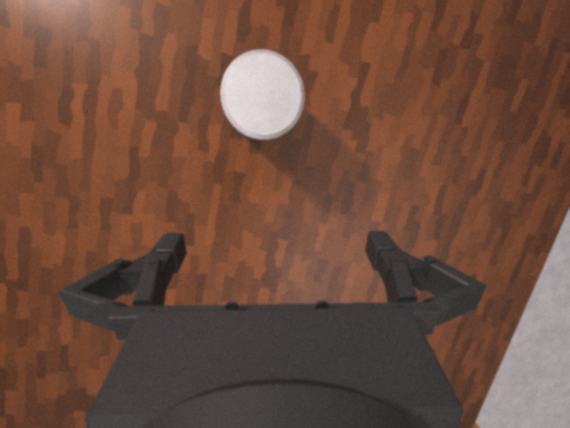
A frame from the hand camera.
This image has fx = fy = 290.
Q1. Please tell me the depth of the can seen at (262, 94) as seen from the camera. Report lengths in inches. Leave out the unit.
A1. 10.0

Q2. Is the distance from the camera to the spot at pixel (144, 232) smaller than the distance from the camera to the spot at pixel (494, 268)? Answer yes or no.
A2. Yes.

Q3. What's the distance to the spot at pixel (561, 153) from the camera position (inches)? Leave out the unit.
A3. 17.3

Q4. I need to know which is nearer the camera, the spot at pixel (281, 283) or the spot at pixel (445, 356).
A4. spot at pixel (281, 283)

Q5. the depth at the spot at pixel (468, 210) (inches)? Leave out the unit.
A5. 17.3

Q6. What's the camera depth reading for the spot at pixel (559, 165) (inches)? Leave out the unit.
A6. 17.5

